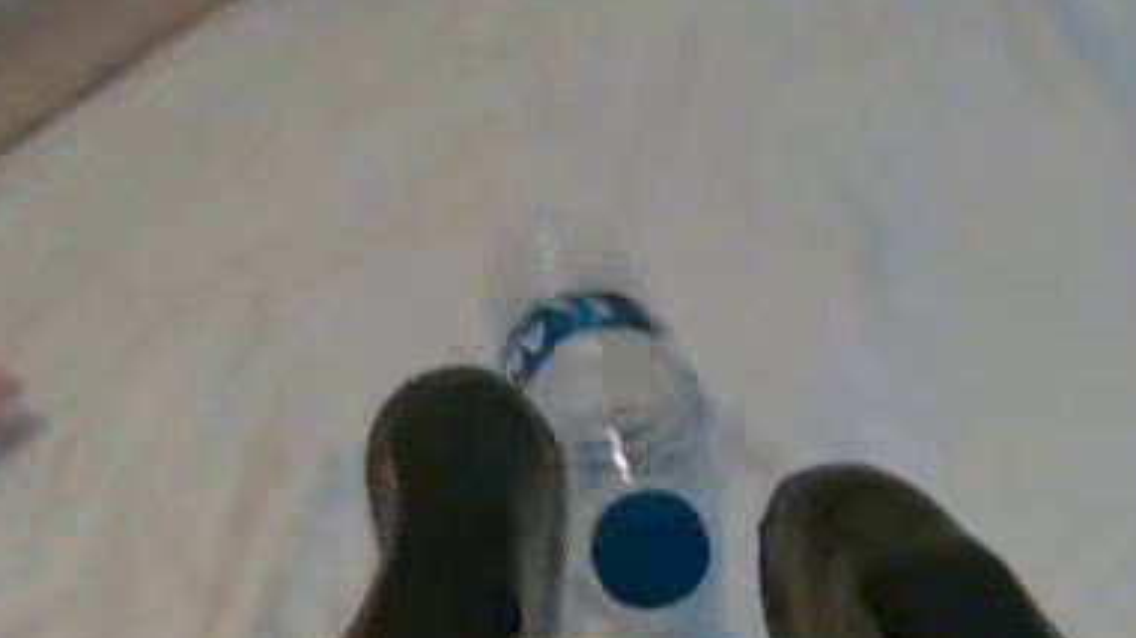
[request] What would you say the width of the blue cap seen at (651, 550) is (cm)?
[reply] 3.0 cm
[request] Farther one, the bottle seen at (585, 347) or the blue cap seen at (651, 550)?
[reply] The bottle
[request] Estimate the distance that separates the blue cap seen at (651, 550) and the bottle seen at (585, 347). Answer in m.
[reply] 0.078 m
